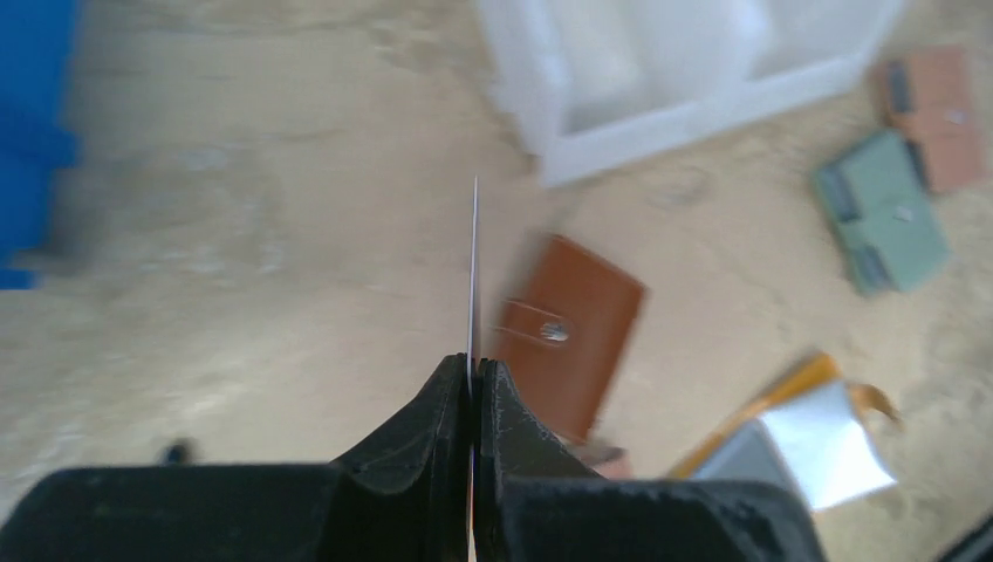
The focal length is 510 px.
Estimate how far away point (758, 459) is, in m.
0.339
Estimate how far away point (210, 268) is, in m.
0.259
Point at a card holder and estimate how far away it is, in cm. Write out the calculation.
Pixel: (808, 427)
Edge pixels: (750, 402), (834, 506)
Size in pixels = √((834 − 750)² + (506 − 402)²) = 134 px
Actual size ≈ 9.9 cm
Distance from the camera = focal length × actual size ÷ size in pixels = 510 × 9.9 ÷ 134 = 37.7 cm
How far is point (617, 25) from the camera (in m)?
0.324
